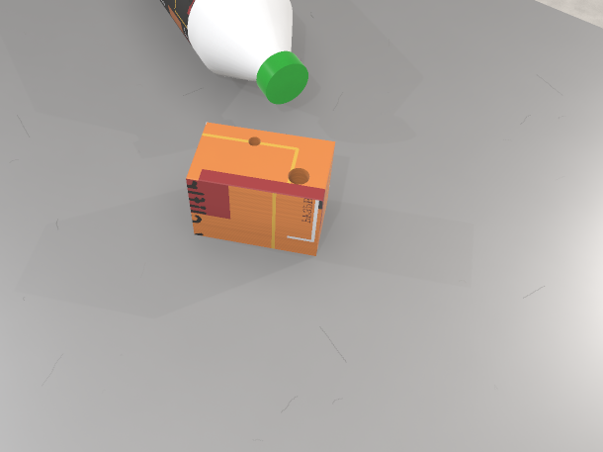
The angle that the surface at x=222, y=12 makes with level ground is 46°.
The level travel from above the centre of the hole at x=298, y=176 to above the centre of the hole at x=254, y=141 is 3.4 centimetres.
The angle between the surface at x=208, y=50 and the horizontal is 88°.
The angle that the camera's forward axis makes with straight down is 36°.
